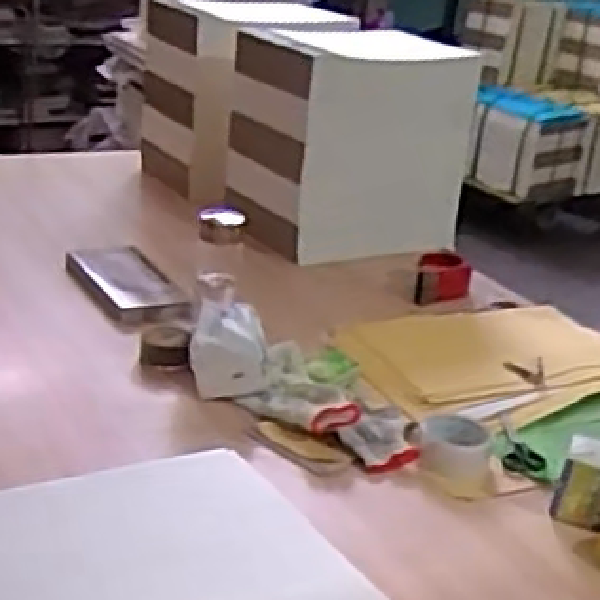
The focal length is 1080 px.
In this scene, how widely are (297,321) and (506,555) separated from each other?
63.7 centimetres

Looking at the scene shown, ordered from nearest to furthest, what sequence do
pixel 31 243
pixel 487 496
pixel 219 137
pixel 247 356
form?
pixel 487 496 < pixel 247 356 < pixel 31 243 < pixel 219 137

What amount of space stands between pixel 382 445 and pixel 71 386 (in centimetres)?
42.2

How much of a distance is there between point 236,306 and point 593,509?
0.531m

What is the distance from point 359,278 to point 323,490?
0.655 metres

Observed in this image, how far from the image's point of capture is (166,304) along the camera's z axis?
5.355 feet

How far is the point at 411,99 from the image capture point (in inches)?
75.97

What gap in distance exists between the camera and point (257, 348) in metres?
1.415

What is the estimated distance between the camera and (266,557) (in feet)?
2.768

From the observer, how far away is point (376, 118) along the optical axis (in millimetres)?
1922

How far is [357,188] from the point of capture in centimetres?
194.2

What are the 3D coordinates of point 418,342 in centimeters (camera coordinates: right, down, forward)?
(18.2, 6.6, 166.5)

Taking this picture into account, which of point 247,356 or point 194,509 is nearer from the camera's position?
point 194,509

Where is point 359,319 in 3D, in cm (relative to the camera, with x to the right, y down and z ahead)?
(9.5, 3.2, 173.4)

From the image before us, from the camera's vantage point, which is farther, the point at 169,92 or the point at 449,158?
the point at 169,92

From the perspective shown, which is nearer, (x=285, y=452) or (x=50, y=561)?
(x=50, y=561)

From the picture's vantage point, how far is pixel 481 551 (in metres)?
1.145

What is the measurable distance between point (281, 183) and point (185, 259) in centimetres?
25.0

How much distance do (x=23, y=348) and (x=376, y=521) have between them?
0.604m

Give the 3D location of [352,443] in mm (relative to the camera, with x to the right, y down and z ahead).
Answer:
(64, 175, 1308)

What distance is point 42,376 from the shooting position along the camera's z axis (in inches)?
56.46

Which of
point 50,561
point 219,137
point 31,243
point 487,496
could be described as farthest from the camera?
point 219,137

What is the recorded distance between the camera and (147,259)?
1837 millimetres
